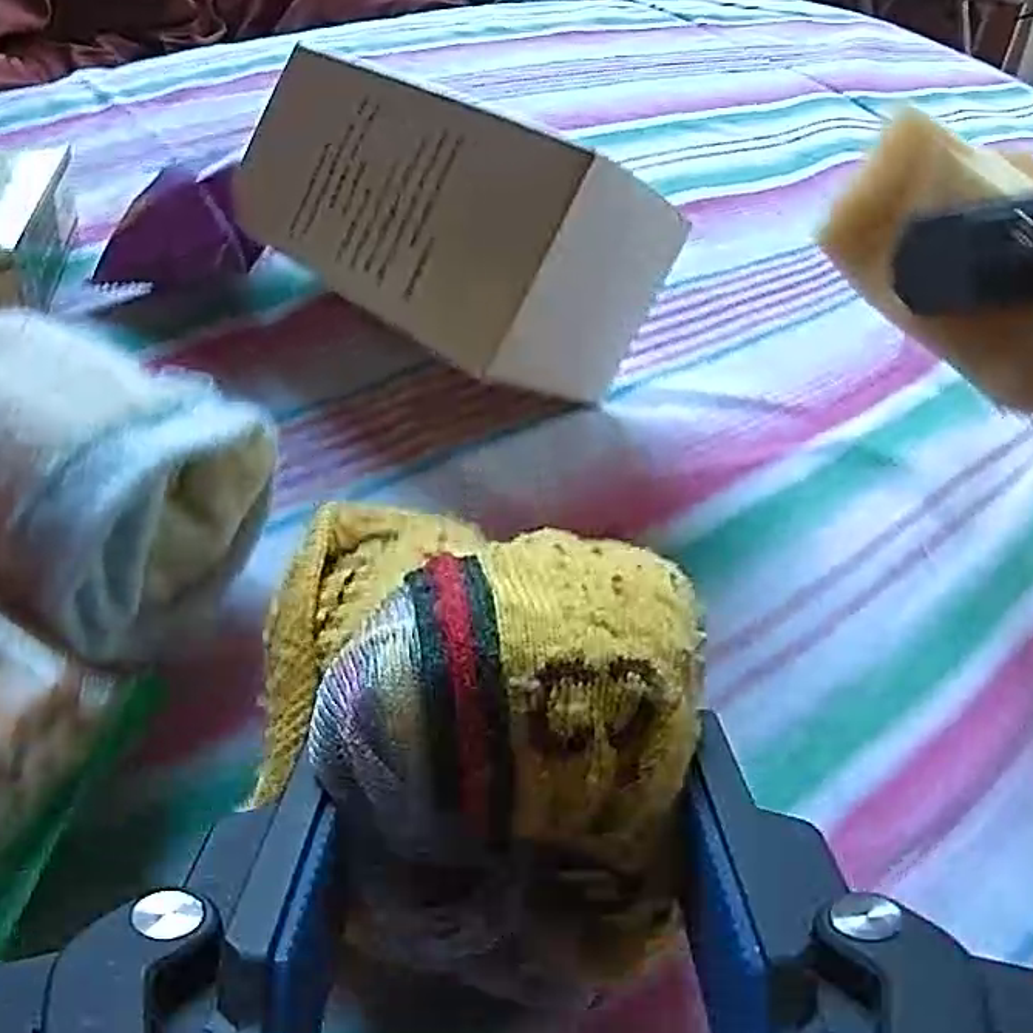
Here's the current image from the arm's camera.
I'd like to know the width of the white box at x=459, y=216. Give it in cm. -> Something like 5.1 centimetres.
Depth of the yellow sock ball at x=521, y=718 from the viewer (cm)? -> Close to 9.2 centimetres.
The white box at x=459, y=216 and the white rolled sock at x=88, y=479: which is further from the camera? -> My answer is the white box.
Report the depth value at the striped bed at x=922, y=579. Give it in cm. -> That's 18.7 centimetres.
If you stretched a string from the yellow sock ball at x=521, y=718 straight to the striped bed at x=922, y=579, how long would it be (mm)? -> Roughly 128 millimetres in a straight line.
